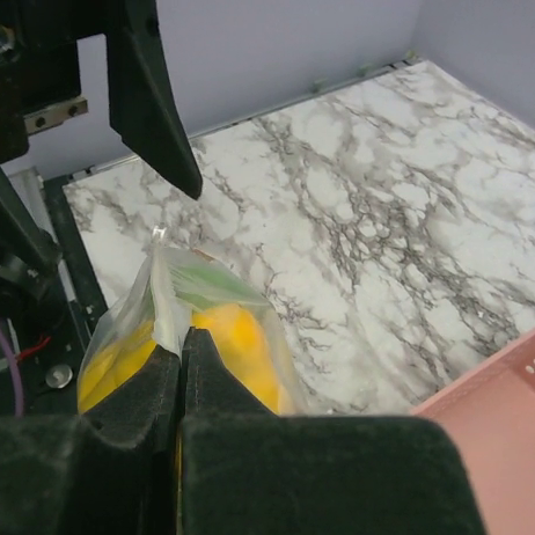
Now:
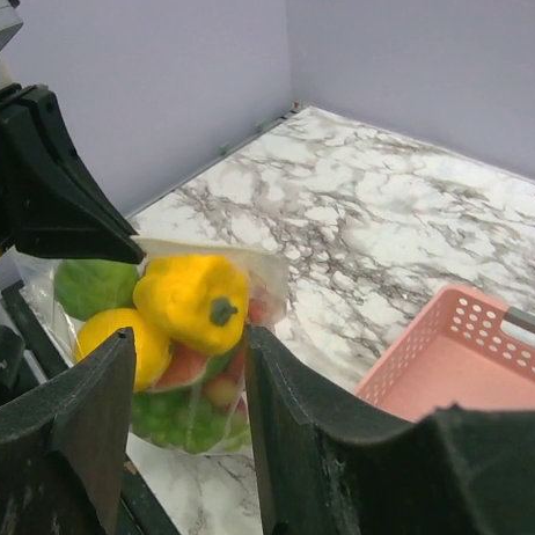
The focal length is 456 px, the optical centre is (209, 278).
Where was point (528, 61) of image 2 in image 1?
out of view
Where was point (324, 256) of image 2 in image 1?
[402, 243]
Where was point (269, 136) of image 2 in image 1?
[372, 84]
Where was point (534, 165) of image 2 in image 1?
out of view
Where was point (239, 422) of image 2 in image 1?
hidden
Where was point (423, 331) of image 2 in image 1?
[498, 365]
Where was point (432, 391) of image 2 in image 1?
[483, 429]
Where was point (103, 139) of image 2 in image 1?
[192, 40]
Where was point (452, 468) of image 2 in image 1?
on the gripper
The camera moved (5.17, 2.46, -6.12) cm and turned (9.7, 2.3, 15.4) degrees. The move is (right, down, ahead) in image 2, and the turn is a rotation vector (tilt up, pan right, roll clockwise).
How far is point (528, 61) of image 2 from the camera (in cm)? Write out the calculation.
Same point in image 1: out of view, so can't triangulate
Depth by eye ≈ 61.2 cm
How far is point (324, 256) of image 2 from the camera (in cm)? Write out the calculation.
Same point in image 1: (402, 243)
Lens distortion: small
With the camera's turn undone = (402, 243) rotated by (-9.7, -2.3, -15.4) degrees = (374, 273)
Parallax in x = 374 − 324 = 50 px
Pixels from centre = 374 − 209 = 165 px
Depth = (focal length × move right − pixels from centre × move ahead) ÷ parallax = (456 × 5.17 − 165 × (-6.12)) ÷ 50 = (2357.52 − (-1009.8)) ÷ 50 = 3367.32 ÷ 50 = 67.3 cm
